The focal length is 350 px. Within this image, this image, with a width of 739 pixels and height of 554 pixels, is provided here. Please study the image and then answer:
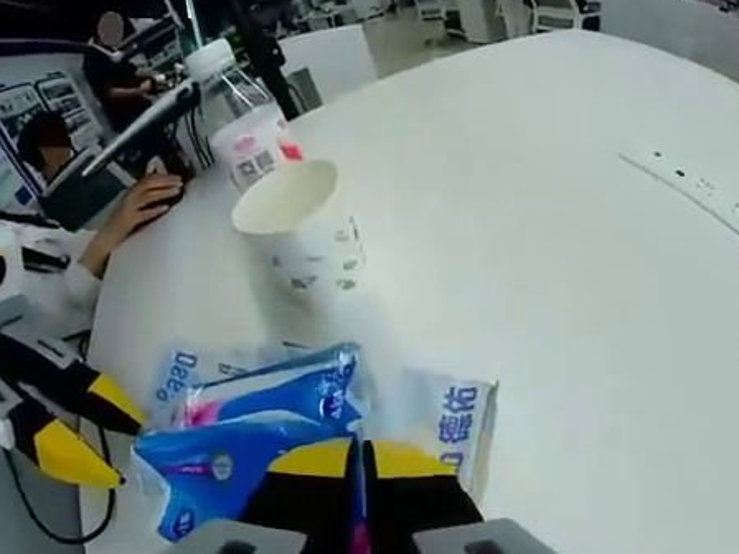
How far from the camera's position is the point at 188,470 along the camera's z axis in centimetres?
13.6

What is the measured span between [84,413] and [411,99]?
1.658ft

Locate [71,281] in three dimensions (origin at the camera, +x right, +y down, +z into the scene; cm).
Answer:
(-47.7, 0.2, 40.7)

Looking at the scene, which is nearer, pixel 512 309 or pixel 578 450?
pixel 578 450

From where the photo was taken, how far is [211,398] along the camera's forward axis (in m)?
0.18

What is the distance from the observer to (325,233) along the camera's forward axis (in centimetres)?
17.5

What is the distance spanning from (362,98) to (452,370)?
0.48 meters

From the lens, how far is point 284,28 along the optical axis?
12.531 feet

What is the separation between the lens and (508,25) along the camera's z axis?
2.43m

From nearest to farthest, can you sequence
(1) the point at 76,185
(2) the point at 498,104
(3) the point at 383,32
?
1. (2) the point at 498,104
2. (1) the point at 76,185
3. (3) the point at 383,32

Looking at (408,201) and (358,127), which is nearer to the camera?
(408,201)

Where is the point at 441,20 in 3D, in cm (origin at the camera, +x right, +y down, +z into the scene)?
(91.4, -318.5, 339.3)

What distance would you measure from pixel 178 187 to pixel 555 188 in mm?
489

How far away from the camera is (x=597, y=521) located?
0.10m

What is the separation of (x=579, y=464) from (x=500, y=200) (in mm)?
193

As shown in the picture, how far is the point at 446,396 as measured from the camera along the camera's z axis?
5.99 inches

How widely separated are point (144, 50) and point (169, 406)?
4.95 metres

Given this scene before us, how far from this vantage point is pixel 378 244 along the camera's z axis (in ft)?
0.84

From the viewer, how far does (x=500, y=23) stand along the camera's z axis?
8.998ft

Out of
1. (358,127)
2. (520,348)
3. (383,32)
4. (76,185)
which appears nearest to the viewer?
(520,348)

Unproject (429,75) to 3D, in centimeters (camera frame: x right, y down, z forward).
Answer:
(10.4, -34.2, 51.2)

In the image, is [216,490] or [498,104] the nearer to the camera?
[216,490]

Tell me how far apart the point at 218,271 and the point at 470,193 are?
0.758 feet
